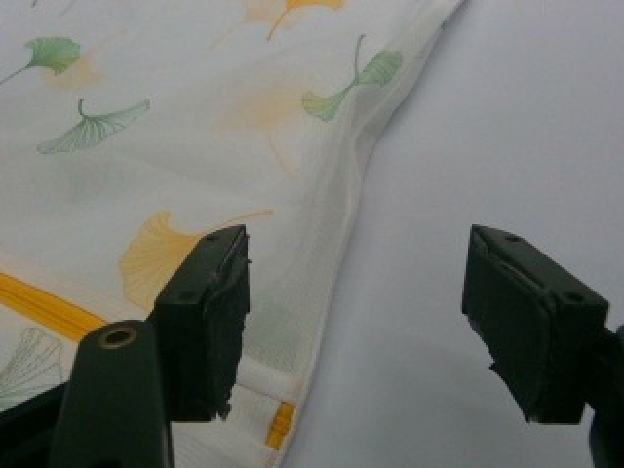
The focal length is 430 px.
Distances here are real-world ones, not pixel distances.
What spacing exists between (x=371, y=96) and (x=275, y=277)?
100 mm

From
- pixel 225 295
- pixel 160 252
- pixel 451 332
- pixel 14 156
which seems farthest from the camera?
pixel 14 156

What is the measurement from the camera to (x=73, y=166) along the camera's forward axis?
0.684 ft

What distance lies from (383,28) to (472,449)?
207mm

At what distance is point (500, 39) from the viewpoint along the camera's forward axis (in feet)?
0.700

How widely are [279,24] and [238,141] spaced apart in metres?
0.095

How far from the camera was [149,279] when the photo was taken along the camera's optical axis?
0.544ft

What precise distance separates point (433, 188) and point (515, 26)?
116mm

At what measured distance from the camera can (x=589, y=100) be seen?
0.184 metres

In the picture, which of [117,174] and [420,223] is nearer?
[420,223]

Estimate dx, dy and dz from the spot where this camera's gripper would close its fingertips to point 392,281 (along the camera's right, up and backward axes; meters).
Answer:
(0.018, -0.011, -0.040)

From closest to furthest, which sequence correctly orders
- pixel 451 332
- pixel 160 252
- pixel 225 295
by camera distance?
pixel 225 295 < pixel 451 332 < pixel 160 252

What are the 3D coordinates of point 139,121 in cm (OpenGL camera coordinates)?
(-8.8, 5.8, -21.8)

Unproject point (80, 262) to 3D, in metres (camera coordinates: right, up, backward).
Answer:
(-0.095, -0.012, -0.177)

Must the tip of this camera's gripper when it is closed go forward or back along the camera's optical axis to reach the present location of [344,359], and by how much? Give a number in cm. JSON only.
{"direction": "forward", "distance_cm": 2.7}

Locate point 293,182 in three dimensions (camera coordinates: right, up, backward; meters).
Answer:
(-0.008, 0.022, -0.180)

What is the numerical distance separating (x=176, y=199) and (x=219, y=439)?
101 millimetres

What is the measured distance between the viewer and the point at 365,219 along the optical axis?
6.59 inches

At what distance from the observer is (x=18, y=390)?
150mm

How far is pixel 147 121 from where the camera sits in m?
0.217

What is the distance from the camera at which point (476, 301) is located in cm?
9.1

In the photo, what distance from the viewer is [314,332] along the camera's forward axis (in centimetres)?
14.4

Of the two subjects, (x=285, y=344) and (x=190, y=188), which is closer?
(x=285, y=344)

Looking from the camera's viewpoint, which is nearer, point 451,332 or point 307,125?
point 451,332

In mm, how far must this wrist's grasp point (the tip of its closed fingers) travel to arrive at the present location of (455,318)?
53

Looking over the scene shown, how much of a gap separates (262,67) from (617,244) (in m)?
0.183

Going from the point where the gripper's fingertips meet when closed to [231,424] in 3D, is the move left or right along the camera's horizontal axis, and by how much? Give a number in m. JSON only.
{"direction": "left", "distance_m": 0.036}
